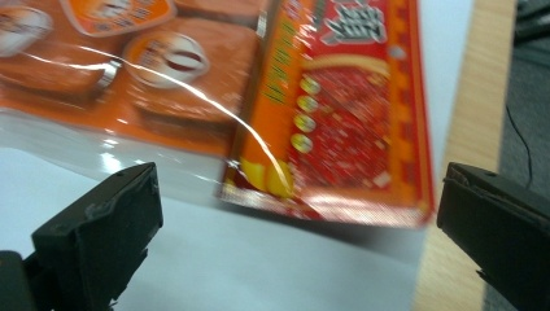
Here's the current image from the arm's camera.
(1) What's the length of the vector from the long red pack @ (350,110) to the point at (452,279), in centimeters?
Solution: 9 cm
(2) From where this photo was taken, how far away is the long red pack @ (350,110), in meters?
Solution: 0.14 m
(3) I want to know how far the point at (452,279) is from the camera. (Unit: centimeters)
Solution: 13 cm
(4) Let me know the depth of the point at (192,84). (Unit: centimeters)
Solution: 14 cm
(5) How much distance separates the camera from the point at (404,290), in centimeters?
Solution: 13 cm
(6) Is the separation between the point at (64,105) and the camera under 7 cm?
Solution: no
